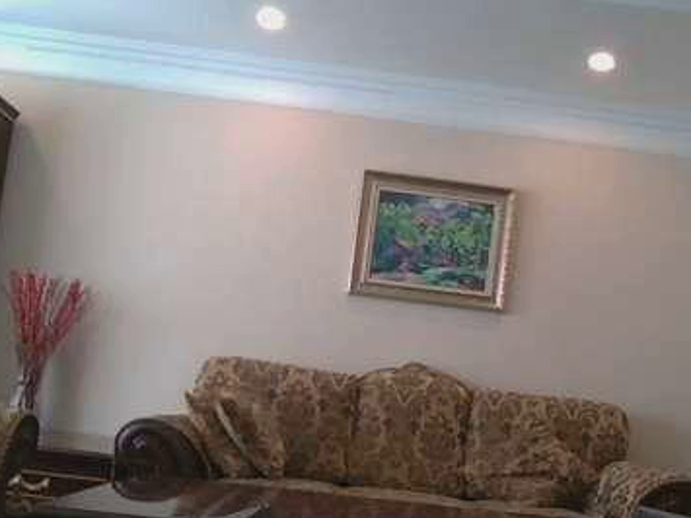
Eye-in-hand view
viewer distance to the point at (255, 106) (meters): 4.1
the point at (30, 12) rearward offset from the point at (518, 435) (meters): 0.7
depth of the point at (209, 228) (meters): 3.9
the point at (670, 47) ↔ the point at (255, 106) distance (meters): 2.0
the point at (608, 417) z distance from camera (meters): 3.4
